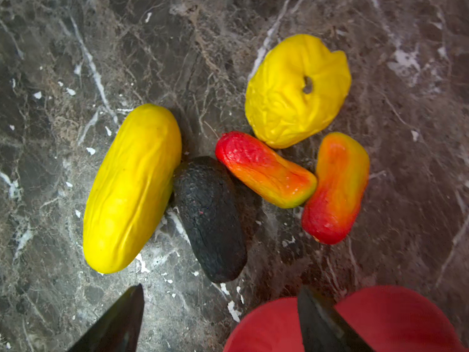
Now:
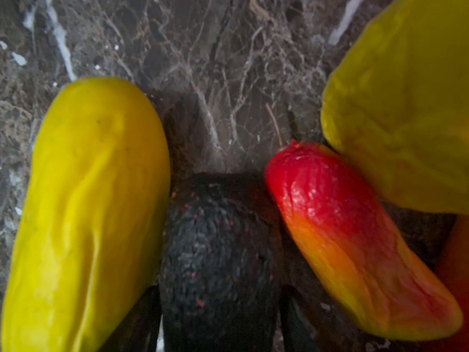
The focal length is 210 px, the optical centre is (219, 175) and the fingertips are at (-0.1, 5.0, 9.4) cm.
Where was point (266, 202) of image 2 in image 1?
[216, 162]
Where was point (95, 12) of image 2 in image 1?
[119, 65]
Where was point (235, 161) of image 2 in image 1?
[203, 144]
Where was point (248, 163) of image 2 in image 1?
[210, 144]
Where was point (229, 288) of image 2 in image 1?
[211, 201]
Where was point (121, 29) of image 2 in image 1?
[134, 74]
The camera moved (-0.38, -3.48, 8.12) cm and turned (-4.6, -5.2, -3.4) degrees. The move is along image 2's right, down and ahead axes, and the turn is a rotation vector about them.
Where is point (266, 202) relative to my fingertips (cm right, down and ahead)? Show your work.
Match in image 1: (216, 162)
Lens distortion: small
Corrected for the turn = (216, 162) rotated by (4.6, 5.2, 3.4) degrees = (236, 145)
Parallax in y = 145 - 202 = -57 px
Pixels from centre = 145 - 175 = -30 px
Depth = (focal length × move down - pixels from centre × move ahead) / parallax = (210 × (-3.48) - (-30) × 8.12) / (-57) = (-730.8 - (-243.6)) / (-57) = -487.2 / (-57) = 8.5 cm
Right of the camera = (x - centre x) × depth / focal length = (266 - 219) × 8.5 / 210 = 1.9 cm
Down from the camera = (y - centre y) × depth / focal length = (202 - 175) × 8.5 / 210 = 1.1 cm
From the fingertips = (right, down, depth) - fingertips = (1.9, 1.1, 8.5) - (-0.1, 5.0, 9.4) = (2.0, -3.9, -0.9) cm
Between the fingers? no
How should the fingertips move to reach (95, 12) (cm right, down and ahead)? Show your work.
Match in image 1: (119, 65)
Lens distortion: small
Corrected for the turn = (119, 65) rotated by (4.6, 5.2, 3.4) degrees = (145, 42)
Parallax in x = 145 - 95 = 50 px
Pixels from centre = 145 - 219 = -74 px
Depth = (focal length × move right - pixels from centre × move ahead) / parallax = (210 × (-0.38) - (-74) × 8.12) / 50 = (-79.8 - (-600.88)) / 50 = 521.08 / 50 = 10.4 cm
Right of the camera ≈ -6.2 cm
Down from the camera ≈ -7.6 cm
From the fingertips = (right, down, depth) - fingertips = (-6.2, -7.6, 10.4) - (-0.1, 5.0, 9.4) = (-6.1, -12.6, 1.0) cm
Between the fingers? no
